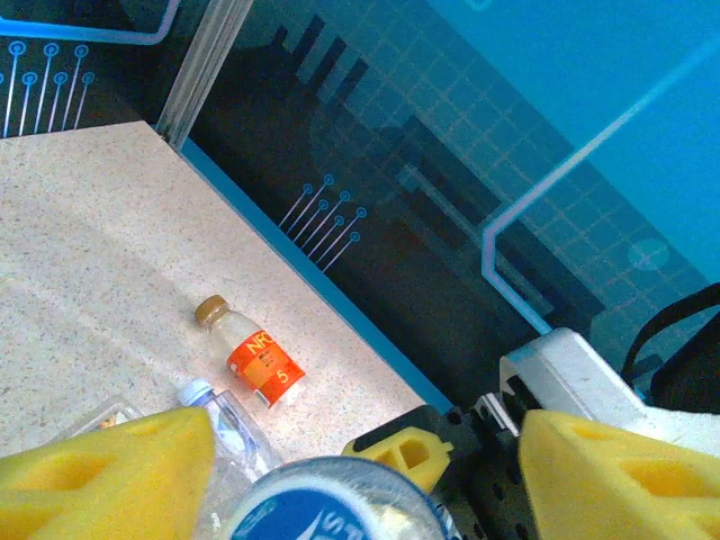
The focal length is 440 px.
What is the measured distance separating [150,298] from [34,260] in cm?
12.3

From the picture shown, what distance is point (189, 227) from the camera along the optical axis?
63.1 cm

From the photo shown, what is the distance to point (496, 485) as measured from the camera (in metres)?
0.18

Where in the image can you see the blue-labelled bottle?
(326, 506)

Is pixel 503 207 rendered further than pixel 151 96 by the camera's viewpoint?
No

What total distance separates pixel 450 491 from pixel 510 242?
473 millimetres

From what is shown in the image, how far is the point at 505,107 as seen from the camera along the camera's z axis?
54.9cm

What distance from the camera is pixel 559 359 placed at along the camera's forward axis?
131mm

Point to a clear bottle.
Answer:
[224, 419]

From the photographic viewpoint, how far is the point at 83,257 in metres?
0.50

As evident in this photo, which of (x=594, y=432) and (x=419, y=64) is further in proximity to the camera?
(x=419, y=64)

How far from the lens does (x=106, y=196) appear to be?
0.58 m

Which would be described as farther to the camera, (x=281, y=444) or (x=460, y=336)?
(x=460, y=336)

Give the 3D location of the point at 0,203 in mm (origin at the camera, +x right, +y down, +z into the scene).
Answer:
(-401, -74, 483)

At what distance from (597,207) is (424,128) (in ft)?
0.81

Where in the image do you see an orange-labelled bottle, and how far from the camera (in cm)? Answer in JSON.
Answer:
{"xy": [252, 359], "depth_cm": 50.8}

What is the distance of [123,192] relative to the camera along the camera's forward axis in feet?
1.96

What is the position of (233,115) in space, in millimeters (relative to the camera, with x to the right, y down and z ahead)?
(-208, -254, 718)

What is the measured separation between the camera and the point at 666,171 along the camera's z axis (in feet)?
1.66

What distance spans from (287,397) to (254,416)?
53mm
